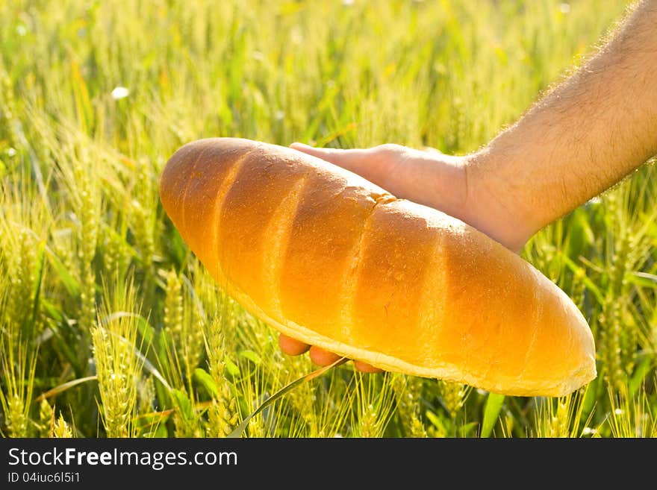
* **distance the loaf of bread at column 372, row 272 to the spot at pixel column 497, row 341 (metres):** 0.079
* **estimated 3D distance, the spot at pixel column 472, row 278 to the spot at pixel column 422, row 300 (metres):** 0.030
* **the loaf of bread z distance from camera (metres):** 0.667
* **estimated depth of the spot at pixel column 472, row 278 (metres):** 0.673
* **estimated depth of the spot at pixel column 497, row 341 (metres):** 0.674
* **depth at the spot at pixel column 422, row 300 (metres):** 0.666
